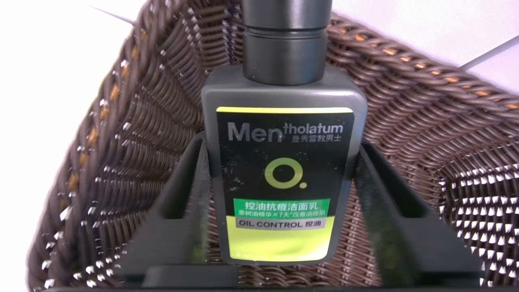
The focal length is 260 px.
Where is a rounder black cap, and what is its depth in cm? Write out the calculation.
Position in the image: (286, 53)
Opposite edges: (243, 42), (326, 42)
Size in the image = 326 - 243 = 83 px
Actual size ≈ 3.3 cm
Distance = focal length * actual size / size in the image = 260 * 3.3 / 83 = 10.3 cm
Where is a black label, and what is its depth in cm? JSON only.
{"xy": [284, 150], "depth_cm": 11.2}
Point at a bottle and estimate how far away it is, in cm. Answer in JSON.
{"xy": [284, 170], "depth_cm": 11.6}
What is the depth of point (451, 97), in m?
0.161
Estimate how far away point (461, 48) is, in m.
0.144
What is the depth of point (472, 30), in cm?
13.2
